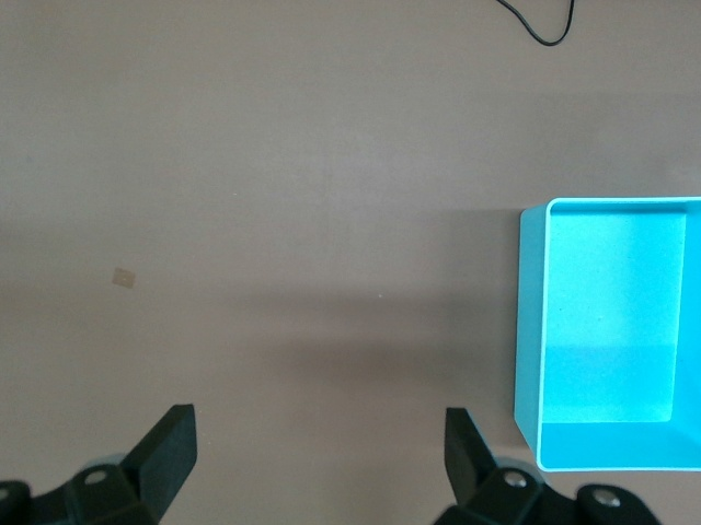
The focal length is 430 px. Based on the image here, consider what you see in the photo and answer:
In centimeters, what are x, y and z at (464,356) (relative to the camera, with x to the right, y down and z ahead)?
(15.5, 12.7, 58.6)

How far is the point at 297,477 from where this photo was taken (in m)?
0.61

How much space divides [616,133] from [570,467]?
0.43 metres

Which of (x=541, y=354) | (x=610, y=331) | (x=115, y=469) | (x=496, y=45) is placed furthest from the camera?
(x=610, y=331)

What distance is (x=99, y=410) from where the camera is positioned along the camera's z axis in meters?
0.60

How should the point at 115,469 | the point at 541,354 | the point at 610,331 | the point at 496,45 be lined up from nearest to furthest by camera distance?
the point at 115,469 → the point at 541,354 → the point at 496,45 → the point at 610,331

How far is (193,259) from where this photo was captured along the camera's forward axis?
22.69 inches

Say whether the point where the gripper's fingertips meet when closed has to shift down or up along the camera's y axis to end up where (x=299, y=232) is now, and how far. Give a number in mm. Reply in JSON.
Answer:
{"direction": "up", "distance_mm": 103}

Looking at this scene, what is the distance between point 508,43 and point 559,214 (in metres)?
0.23

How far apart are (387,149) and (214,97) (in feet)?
0.78

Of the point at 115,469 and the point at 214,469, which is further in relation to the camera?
the point at 214,469

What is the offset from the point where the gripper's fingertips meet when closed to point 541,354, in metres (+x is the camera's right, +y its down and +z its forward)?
(0.228, 0.045, 0.323)

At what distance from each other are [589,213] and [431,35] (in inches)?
12.39

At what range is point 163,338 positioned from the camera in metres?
0.59

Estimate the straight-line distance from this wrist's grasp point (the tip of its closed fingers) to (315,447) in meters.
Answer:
0.48

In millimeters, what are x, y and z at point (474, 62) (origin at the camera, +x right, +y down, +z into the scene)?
(158, -262, 547)

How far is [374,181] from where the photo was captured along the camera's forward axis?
563mm

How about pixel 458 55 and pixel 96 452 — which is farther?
pixel 96 452

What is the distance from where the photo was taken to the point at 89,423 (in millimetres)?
602

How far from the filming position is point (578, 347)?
582 mm

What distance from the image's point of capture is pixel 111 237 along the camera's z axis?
0.57 meters

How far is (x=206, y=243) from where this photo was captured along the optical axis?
1.883ft

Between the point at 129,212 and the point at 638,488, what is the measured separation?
81.4 centimetres

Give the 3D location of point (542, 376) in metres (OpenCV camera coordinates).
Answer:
(0.219, 0.130, 0.487)

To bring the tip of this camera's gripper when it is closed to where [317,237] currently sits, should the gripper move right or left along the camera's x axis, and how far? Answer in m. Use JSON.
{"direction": "left", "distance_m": 0.038}

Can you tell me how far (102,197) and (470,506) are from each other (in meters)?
0.62

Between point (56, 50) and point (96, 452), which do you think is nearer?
point (56, 50)
